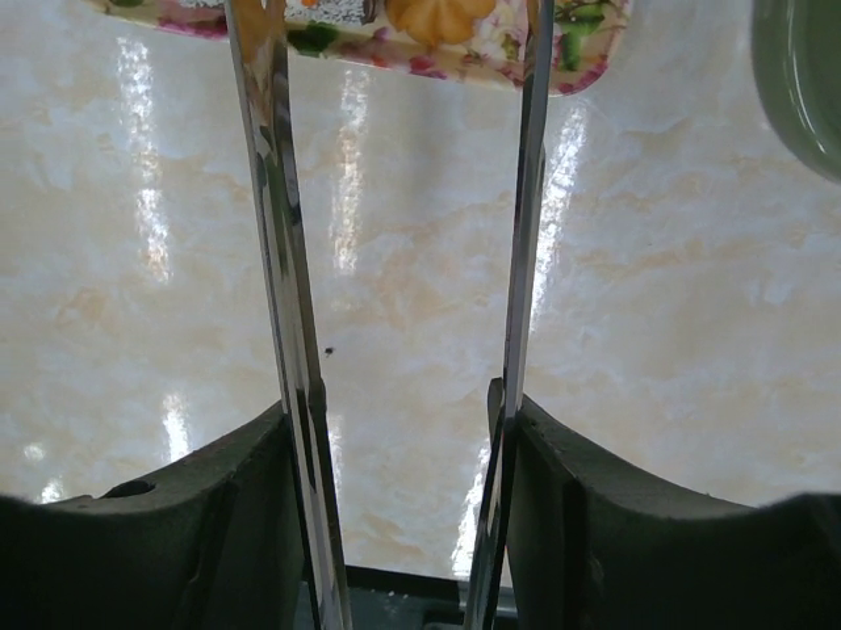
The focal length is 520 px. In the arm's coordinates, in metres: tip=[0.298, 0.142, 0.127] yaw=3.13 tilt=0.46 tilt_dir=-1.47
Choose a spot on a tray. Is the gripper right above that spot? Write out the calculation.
Tray: pixel (588, 25)
Going straight down, the gripper lands at: (423, 266)
Gap right in the picture ≈ 0.063 m
Gap up in the picture ≈ 0.104 m
Picture right, in the arm's axes = (cos(yaw), sin(yaw)) = (cos(3.13), sin(3.13)) = (-1.000, 0.012)
Picture up, in the arm's axes = (-sin(yaw), cos(yaw)) = (-0.012, -1.000)
Move = gap right * picture right + gap up * picture up = 0.063 * (-1.000, 0.012) + 0.104 * (-0.012, -1.000) = (-0.064, -0.103) m
New position = tip + move = (0.298, 0.142) + (-0.064, -0.103) = (0.234, 0.039) m
Distance to move = sqrt((-0.064)^2 + (-0.103)^2) = 0.121 m
Lined up (within 0.02 m)? 0.121 >= 0.02, so no
